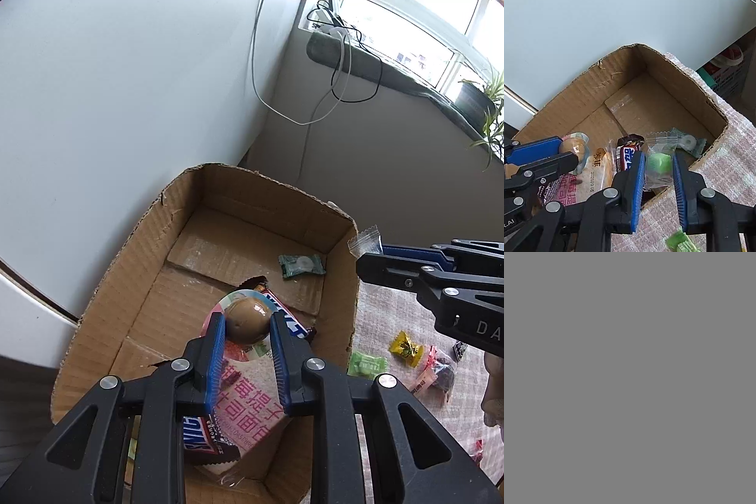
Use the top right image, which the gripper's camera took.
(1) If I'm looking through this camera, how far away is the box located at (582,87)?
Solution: 24.7cm
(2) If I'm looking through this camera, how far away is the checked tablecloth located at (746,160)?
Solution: 18.2cm
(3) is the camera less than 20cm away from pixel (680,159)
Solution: Yep
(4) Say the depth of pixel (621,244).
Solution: 19.5cm
